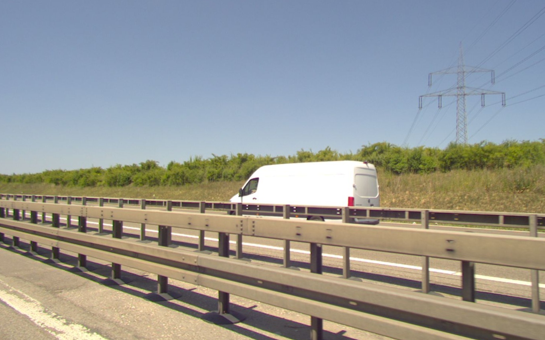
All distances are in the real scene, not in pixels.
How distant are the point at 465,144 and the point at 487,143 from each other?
2332 millimetres

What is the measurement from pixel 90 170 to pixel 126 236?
246ft

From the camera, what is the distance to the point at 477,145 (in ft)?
96.7

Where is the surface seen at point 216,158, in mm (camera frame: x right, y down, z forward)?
(-7112, -1399, 51329)

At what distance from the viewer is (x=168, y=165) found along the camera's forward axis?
61306mm

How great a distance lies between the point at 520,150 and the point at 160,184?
44.3 m

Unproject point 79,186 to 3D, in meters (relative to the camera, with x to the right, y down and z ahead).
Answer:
(-36.55, 3.01, 76.93)

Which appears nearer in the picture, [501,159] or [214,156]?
[501,159]

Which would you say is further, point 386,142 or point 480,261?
point 386,142

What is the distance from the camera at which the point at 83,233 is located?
13366 millimetres

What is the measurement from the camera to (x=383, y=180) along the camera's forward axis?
12410mm

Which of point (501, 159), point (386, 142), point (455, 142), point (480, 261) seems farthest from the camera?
point (386, 142)

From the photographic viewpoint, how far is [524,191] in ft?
81.8

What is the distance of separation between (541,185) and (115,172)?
62.1 metres

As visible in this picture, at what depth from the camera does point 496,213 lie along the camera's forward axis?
16.2 feet

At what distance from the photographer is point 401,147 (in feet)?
123

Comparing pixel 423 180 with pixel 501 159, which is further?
pixel 501 159

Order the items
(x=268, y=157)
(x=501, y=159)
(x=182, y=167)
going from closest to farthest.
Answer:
(x=501, y=159)
(x=268, y=157)
(x=182, y=167)

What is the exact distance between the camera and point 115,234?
13142 mm

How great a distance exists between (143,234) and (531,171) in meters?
25.7

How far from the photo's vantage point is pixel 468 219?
17.3ft

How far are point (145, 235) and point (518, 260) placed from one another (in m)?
10.4

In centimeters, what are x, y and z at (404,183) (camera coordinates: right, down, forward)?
(400, 39, 1192)
